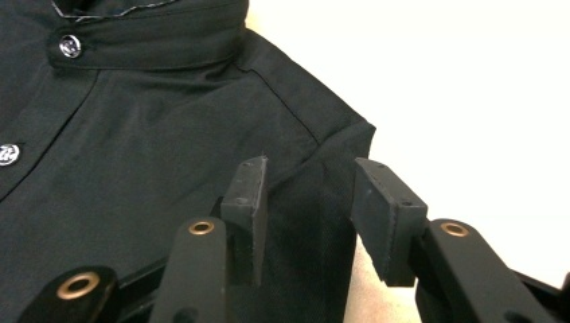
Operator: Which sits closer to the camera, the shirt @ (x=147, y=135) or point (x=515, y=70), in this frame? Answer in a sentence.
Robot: Pretty sure it's the shirt @ (x=147, y=135).
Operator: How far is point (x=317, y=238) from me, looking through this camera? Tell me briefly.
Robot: Maybe 3.8 in.
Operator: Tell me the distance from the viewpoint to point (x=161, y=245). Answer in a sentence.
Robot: I'd estimate 3.7 in.
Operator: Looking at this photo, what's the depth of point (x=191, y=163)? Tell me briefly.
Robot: Around 4.6 in.
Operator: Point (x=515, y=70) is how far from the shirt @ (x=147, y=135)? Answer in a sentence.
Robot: The distance is about 7.9 in.
